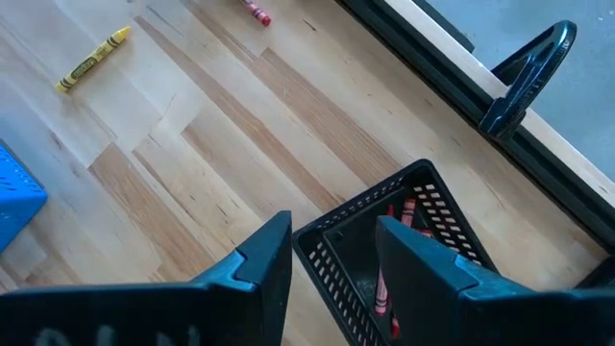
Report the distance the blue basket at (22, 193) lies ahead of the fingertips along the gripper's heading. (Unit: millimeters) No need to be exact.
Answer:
154
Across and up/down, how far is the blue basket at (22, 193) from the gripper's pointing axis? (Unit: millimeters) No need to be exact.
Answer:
268 left, 58 down
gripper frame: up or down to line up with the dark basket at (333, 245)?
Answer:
down
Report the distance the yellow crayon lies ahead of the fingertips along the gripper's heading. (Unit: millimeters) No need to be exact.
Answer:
223
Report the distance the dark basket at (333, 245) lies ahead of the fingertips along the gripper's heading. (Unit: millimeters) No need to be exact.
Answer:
136
